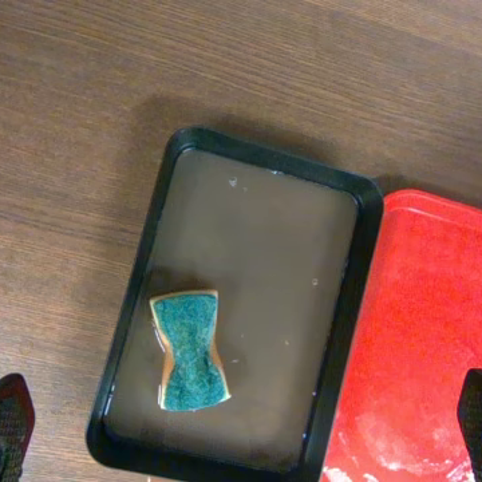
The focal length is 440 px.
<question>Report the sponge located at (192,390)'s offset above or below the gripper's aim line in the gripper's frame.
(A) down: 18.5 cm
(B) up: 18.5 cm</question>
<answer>(A)</answer>
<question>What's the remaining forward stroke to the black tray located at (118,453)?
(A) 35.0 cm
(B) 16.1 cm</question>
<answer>(B)</answer>
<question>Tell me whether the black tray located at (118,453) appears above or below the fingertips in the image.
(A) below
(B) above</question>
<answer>(A)</answer>
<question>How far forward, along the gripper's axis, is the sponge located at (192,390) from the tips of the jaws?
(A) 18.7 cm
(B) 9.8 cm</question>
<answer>(A)</answer>
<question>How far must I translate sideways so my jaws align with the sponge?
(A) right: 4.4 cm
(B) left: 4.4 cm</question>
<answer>(B)</answer>
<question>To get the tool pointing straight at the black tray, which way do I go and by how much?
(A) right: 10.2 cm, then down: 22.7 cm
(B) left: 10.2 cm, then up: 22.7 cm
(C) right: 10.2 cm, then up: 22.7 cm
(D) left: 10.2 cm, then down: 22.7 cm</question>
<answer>(D)</answer>
